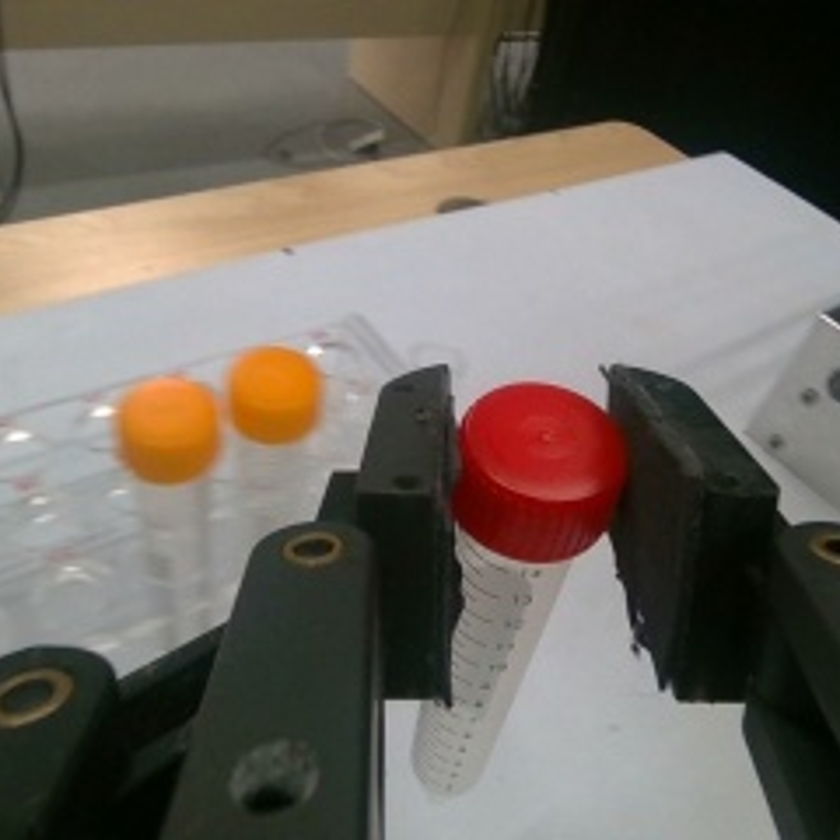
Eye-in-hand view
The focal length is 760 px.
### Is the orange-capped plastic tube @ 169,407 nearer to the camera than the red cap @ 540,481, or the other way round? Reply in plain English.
The nearer one is the red cap.

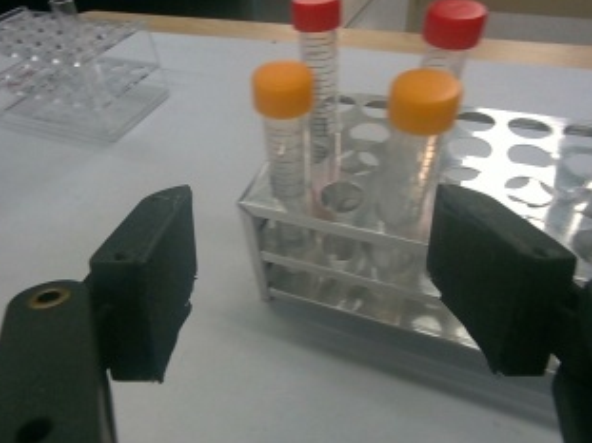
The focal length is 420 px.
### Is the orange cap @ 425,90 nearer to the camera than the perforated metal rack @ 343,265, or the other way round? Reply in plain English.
The nearer one is the orange cap.

